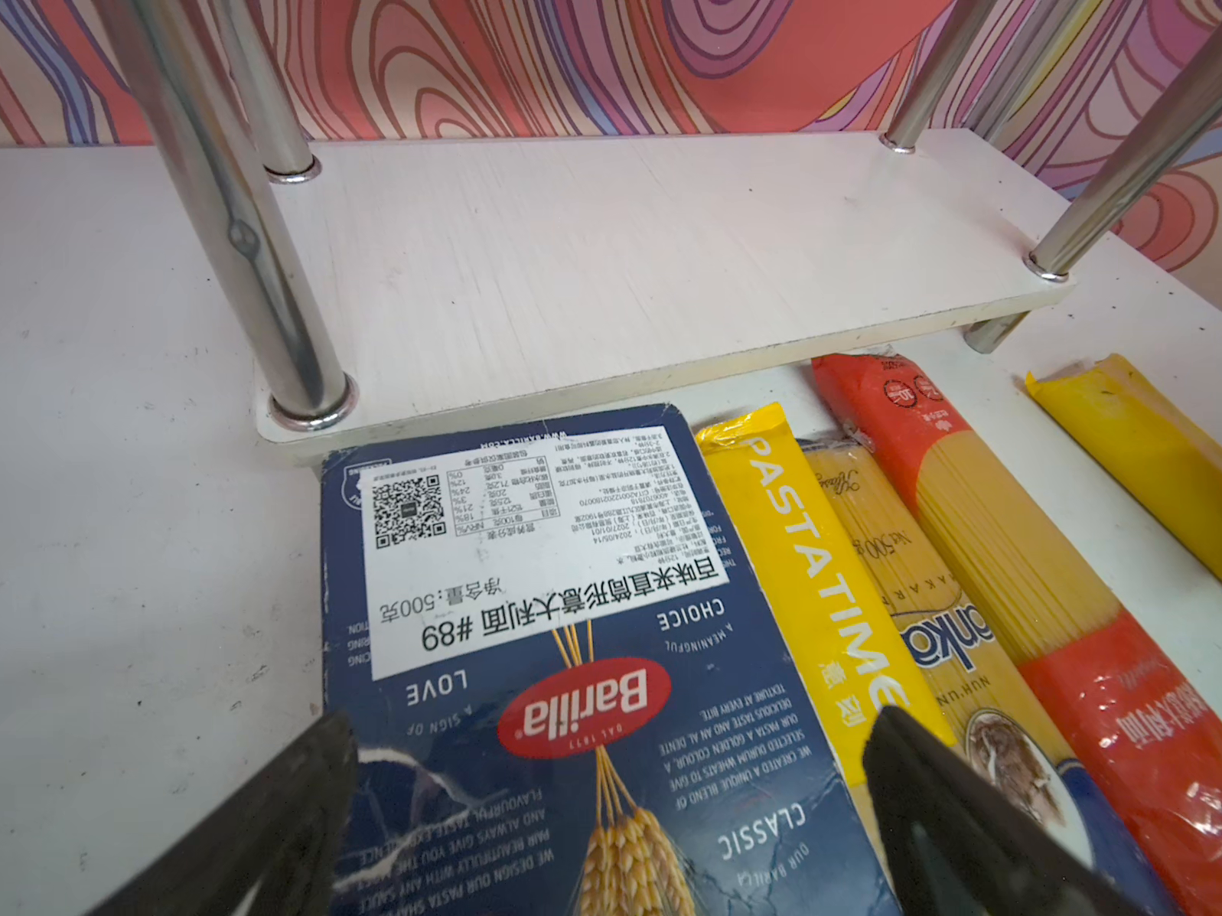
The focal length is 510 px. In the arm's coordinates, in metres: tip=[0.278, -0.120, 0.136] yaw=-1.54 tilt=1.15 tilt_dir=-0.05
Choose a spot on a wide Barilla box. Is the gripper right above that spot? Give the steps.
Wide Barilla box: pixel (560, 677)
Going straight down, the gripper lands at: (571, 788)
Offset right in the picture ~ -0.005 m
Offset up in the picture ~ 0.026 m
Picture right, in the arm's axes = (cos(yaw), sin(yaw)) = (cos(-1.54), sin(-1.54)) = (0.031, -1.000)
Picture up, in the arm's axes = (-sin(yaw), cos(yaw)) = (1.000, 0.031)
Move = offset right * picture right + offset up * picture up = -0.005 * (0.031, -1.000) + 0.026 * (1.000, 0.031) = (0.026, 0.006) m
Goal = tip + move = (0.278, -0.120) + (0.026, 0.006) = (0.304, -0.114) m
Length of the move = sqrt(0.026**2 + 0.006**2) = 0.027 m
Lined up (within 0.02 m)? 0.027 >= 0.02, so no
